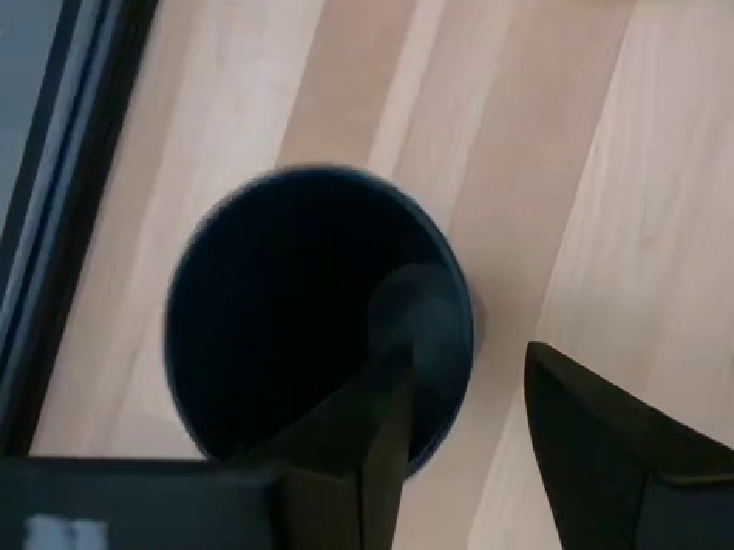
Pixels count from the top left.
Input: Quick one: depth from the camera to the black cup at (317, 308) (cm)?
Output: It's 18.1 centimeters away.
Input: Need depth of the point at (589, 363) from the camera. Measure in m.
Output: The depth is 0.196 meters.
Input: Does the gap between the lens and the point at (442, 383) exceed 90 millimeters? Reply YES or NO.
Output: YES
